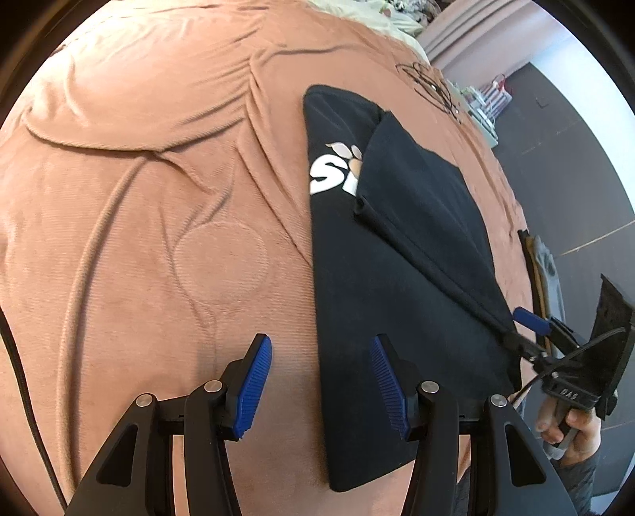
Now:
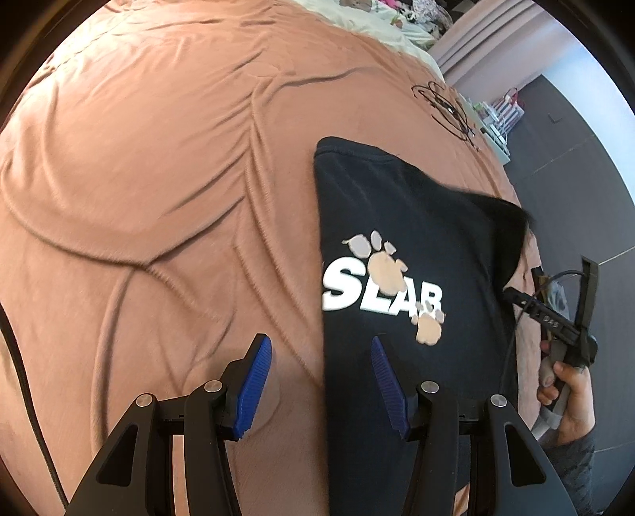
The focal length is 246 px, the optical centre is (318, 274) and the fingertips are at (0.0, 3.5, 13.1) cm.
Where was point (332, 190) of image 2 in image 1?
[318, 118]
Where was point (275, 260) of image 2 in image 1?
[269, 156]
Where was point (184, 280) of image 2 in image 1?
[190, 164]
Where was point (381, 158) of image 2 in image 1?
[361, 101]
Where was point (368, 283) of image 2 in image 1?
[349, 175]
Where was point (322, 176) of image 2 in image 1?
[310, 109]
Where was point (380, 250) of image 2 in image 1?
[360, 158]
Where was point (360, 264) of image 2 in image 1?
[342, 161]
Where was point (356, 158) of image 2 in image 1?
[339, 98]
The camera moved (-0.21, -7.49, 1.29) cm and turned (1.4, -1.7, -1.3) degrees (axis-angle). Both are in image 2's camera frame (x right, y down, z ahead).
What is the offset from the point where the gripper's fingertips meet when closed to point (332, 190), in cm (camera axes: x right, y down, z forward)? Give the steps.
In image 1: (318, 118)
Lens distortion: too large to triangulate
Depth ≈ 18.2 cm
Right of the camera ≈ 1.1 cm
Down from the camera ≈ -6.5 cm
Offset = (right, down, depth) - fingertips = (1.1, -6.5, 18.2) - (0.0, 3.5, 13.1) = (1.1, -10.0, 5.1) cm
Between the fingers? no
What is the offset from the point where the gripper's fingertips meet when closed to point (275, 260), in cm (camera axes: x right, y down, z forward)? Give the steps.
In image 1: (269, 156)
Lens distortion: too large to triangulate
Depth ≈ 15.5 cm
Right of the camera = (x - centre x) × depth / focal length = (275 - 318) × 15.5 / 246 = -2.7 cm
Down from the camera = (y - centre y) × depth / focal length = (260 - 274) × 15.5 / 246 = -0.9 cm
Offset = (right, down, depth) - fingertips = (-2.7, -0.9, 15.5) - (0.0, 3.5, 13.1) = (-2.7, -4.4, 2.4) cm
Between the fingers? no
